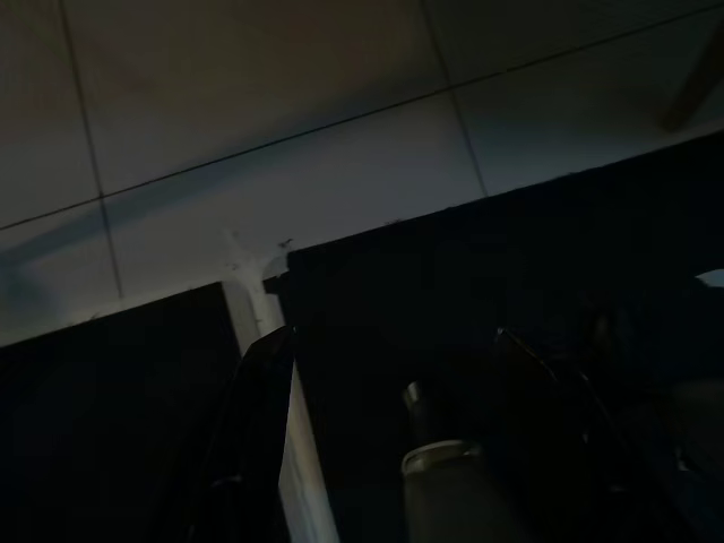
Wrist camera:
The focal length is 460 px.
Is the camera more than 800 millimeters away from the spot at pixel (157, 216)? Answer: nope
Find the distance between the spot at pixel (413, 149) and the spot at pixel (217, 236). Answer: roughly 265 millimeters
What's the depth of the spot at pixel (477, 68) in this frame? Answer: roughly 582 millimeters
how far away is the spot at pixel (681, 80) from the camera in this shot Answer: roughly 553 millimeters
what depth is the spot at pixel (413, 149) at Answer: roughly 572 millimeters
Q: distance between the spot at pixel (681, 80) and the spot at pixel (477, 68)? Answer: roughly 241 millimeters
Measure how far the spot at pixel (309, 301) and the spot at pixel (157, 216) are from each other. Answer: roughly 227 millimeters
